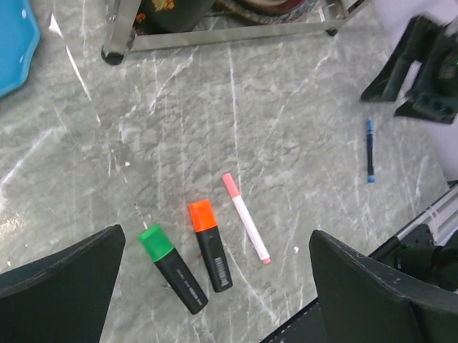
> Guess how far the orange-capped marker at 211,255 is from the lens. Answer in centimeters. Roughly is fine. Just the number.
36
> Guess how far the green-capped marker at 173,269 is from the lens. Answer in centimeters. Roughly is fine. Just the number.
33
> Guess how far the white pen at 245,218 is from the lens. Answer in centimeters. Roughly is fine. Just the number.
40
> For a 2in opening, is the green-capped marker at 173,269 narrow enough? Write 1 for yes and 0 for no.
1
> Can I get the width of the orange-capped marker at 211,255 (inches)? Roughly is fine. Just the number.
1
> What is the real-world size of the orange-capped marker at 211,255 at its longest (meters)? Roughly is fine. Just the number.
0.11
